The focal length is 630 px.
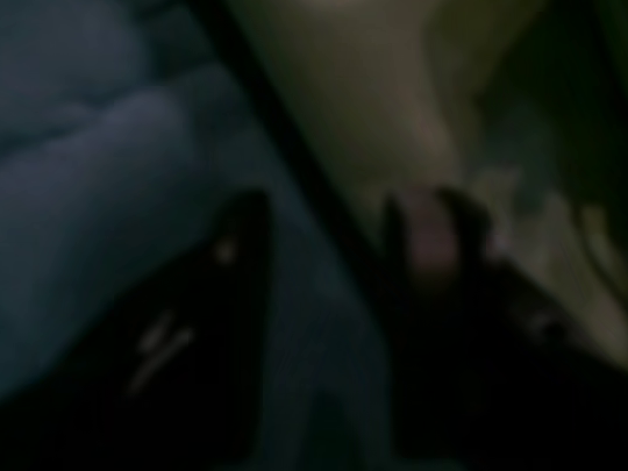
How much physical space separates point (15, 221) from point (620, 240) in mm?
147

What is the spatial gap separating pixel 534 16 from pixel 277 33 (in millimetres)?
71

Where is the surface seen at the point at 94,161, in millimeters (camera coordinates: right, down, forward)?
(-43, -14, 129)

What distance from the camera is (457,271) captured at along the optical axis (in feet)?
0.30

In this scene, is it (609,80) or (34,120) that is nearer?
(34,120)

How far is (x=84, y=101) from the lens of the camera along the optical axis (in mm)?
131

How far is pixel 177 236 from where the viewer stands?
0.438 ft

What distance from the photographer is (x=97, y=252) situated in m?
0.13

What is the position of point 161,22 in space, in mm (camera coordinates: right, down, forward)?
(-32, -45, 140)

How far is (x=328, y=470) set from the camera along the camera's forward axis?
0.14 meters

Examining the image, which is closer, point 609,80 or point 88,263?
point 88,263

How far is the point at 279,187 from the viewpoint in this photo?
5.68 inches

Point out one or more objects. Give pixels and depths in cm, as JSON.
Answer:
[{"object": "T-shirt", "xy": [337, 4], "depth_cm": 14.1}]

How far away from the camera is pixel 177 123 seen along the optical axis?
138 mm

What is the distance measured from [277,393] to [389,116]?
0.07m

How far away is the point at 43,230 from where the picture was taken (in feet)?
0.40
